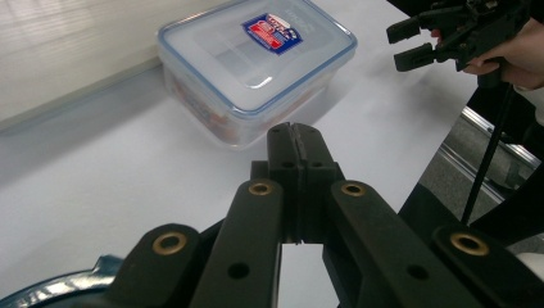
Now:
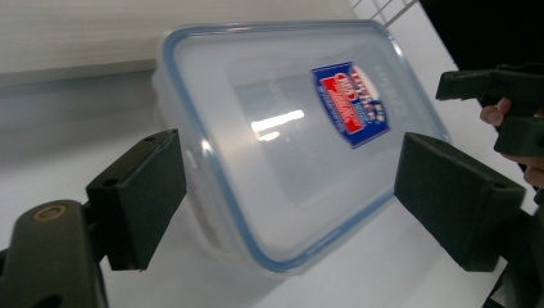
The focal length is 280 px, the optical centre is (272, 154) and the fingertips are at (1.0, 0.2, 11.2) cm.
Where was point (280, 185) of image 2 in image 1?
[240, 81]
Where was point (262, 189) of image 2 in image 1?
[231, 85]
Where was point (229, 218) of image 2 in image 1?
[218, 100]
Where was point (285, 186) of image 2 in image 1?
[243, 81]
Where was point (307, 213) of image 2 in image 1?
[260, 90]
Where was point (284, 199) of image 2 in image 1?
[244, 87]
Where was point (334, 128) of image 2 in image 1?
[264, 49]
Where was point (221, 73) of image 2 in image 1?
[191, 40]
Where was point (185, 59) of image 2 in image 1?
[171, 39]
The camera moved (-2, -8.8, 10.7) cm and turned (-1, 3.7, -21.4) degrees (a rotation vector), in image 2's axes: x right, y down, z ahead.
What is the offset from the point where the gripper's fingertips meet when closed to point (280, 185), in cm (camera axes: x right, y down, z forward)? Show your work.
Match in image 1: (240, 81)
Lens distortion: small
Without the rotation = (240, 81) rotated by (1, -3.7, 21.4) degrees = (252, 65)
Disparity in y = 65 - 185 = -120 px
Pixels from centre = 65 - 154 = -89 px
Depth = (focal length × move down - pixels from centre × move ahead) / disparity = (280 × (-8.8) - (-89) × 10.7) / (-120) = (-2464 - (-952.3)) / (-120) = -1511.7 / (-120) = 12.6 cm
Right of the camera = (x - centre x) × depth / focal length = (280 - 272) × 12.6 / 280 = 0.4 cm
Down from the camera = (y - centre y) × depth / focal length = (185 - 154) × 12.6 / 280 = 1.4 cm
Offset = (right, down, depth) - fingertips = (0.4, 1.4, 12.6) - (1.0, 0.2, 11.2) = (-0.6, 1.2, 1.4) cm
Between the fingers? maybe
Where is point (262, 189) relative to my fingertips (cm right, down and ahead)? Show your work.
Match in image 1: (231, 85)
Lens distortion: small
Without the rotation = (231, 85) rotated by (1, -3.7, 21.4) degrees = (242, 66)
Disparity in y = 66 - 189 = -123 px
Pixels from centre = 66 - 154 = -88 px
Depth = (focal length × move down - pixels from centre × move ahead) / disparity = (280 × (-8.8) - (-88) × 10.7) / (-123) = (-2464 - (-941.6)) / (-123) = -1522.4 / (-123) = 12.4 cm
Right of the camera = (x - centre x) × depth / focal length = (262 - 272) × 12.4 / 280 = -0.4 cm
Down from the camera = (y - centre y) × depth / focal length = (189 - 154) × 12.4 / 280 = 1.6 cm
Offset = (right, down, depth) - fingertips = (-0.4, 1.6, 12.4) - (1.0, 0.2, 11.2) = (-1.4, 1.4, 1.2) cm
Between the fingers? maybe
